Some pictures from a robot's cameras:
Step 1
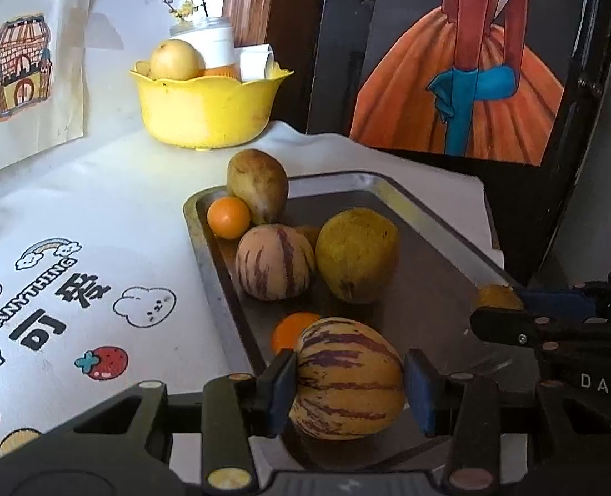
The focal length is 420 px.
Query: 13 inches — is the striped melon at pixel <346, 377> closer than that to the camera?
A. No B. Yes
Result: B.
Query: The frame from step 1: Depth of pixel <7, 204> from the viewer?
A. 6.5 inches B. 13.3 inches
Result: B.
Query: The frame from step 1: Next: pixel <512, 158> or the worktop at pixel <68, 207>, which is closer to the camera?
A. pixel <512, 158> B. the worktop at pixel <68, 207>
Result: B.
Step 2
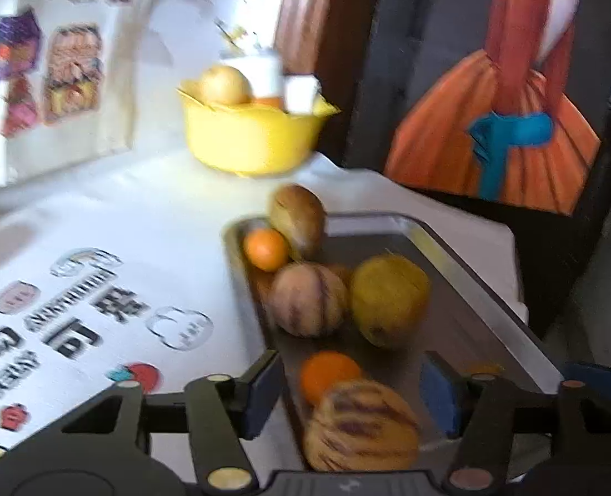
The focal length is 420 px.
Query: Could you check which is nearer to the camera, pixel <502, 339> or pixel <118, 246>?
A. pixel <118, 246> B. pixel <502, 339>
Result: B.
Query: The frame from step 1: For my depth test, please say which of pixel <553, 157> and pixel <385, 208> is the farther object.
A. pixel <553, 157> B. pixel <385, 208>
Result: A.
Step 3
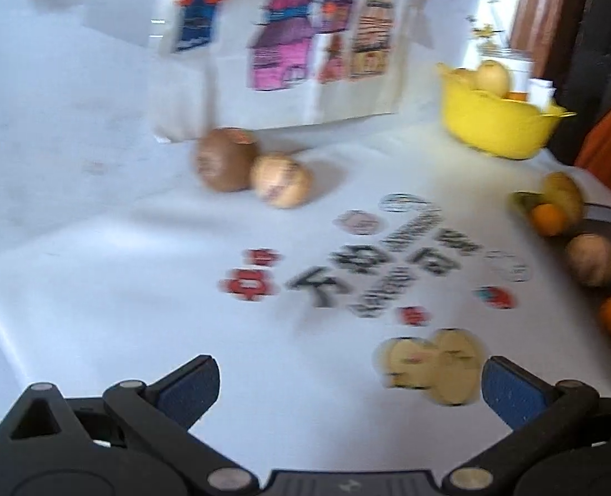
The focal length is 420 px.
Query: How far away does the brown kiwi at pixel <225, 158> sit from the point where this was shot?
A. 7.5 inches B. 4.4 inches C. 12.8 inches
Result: C.
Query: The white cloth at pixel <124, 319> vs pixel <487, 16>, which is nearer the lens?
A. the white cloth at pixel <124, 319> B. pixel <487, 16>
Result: A.
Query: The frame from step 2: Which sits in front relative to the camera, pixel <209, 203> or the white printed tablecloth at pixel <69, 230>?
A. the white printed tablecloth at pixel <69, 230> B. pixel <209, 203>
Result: A.
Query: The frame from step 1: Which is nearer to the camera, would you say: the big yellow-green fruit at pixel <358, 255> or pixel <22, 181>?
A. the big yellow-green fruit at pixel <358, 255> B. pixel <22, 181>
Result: A.
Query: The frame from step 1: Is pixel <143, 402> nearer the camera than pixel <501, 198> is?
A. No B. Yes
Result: B.
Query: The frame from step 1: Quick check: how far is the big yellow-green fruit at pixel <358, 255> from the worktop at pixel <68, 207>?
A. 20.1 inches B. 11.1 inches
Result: B.
